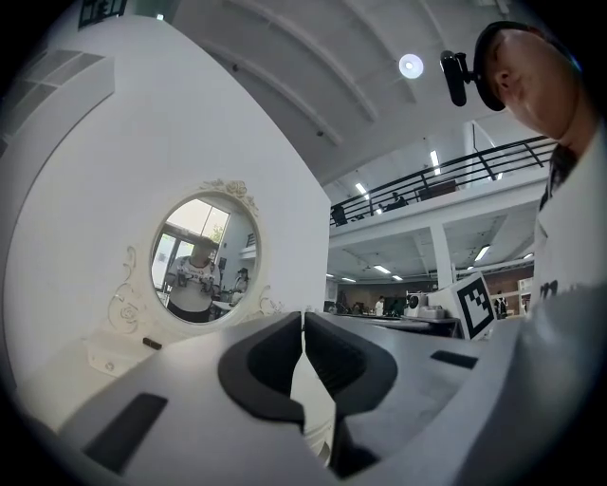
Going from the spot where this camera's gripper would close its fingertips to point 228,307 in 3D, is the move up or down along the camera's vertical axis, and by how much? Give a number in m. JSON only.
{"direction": "down", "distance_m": 0.234}

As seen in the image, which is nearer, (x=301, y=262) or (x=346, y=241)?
(x=301, y=262)

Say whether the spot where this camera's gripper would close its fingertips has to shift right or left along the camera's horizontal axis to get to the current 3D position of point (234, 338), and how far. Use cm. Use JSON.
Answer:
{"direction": "left", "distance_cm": 4.5}

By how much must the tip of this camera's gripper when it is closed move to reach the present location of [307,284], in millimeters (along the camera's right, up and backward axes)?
(20, -223, -825)

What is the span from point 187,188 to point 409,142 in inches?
217.86

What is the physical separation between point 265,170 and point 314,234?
56.6cm

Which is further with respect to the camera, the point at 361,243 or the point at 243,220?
the point at 361,243

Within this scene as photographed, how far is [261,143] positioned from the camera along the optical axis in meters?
0.82

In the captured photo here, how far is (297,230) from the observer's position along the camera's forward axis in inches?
36.97

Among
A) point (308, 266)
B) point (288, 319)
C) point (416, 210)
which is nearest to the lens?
point (288, 319)

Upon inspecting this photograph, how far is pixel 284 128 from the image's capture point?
3678mm

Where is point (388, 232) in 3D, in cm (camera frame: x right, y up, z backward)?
(180.6, 23.2, -278.9)

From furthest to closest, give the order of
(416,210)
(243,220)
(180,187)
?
(416,210)
(243,220)
(180,187)

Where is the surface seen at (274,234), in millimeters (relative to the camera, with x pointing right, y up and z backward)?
(-161, 45, -786)

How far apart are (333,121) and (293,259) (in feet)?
16.20

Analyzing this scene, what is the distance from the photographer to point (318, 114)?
3.56 metres

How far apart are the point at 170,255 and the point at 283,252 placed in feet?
1.80

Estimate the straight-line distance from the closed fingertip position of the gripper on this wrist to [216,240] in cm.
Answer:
62.0

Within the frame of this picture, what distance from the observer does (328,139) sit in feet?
13.66

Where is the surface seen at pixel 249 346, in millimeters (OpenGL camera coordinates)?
(-27, -52, -60)

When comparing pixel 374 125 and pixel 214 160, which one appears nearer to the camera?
pixel 214 160

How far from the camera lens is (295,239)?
0.91 metres

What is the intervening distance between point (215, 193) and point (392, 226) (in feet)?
10.43

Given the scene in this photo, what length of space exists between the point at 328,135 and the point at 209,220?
5057 mm

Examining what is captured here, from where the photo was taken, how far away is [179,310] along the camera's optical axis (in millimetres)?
417

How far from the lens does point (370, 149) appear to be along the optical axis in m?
3.99

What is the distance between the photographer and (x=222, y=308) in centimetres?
54.7
